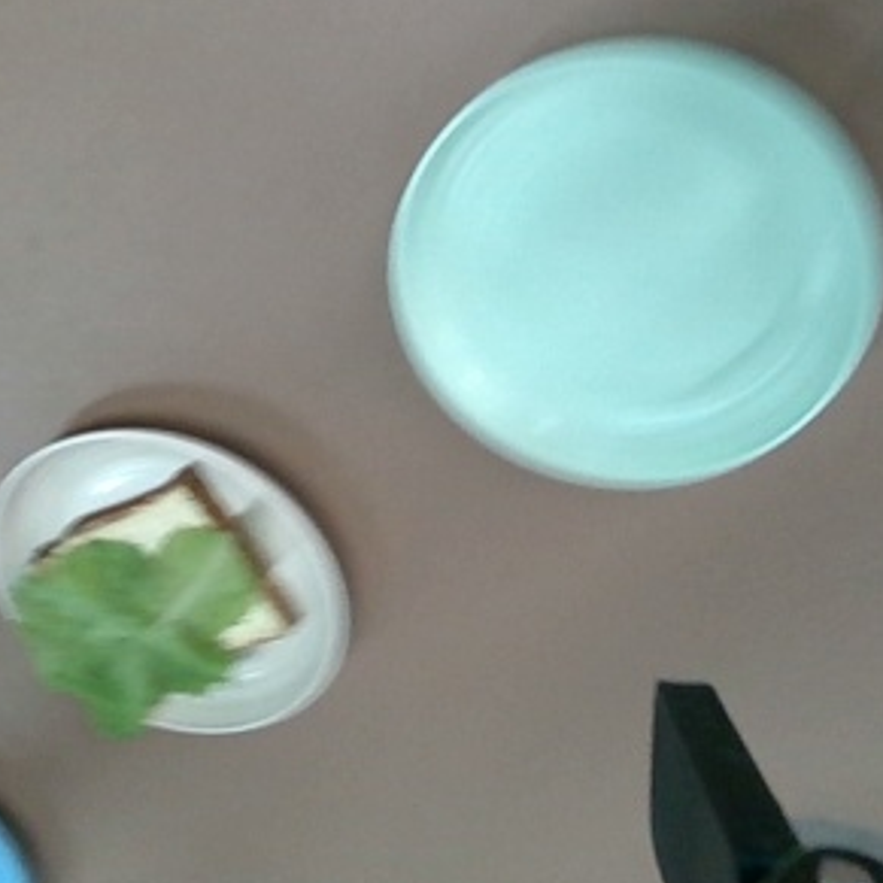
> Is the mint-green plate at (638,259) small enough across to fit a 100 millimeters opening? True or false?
False
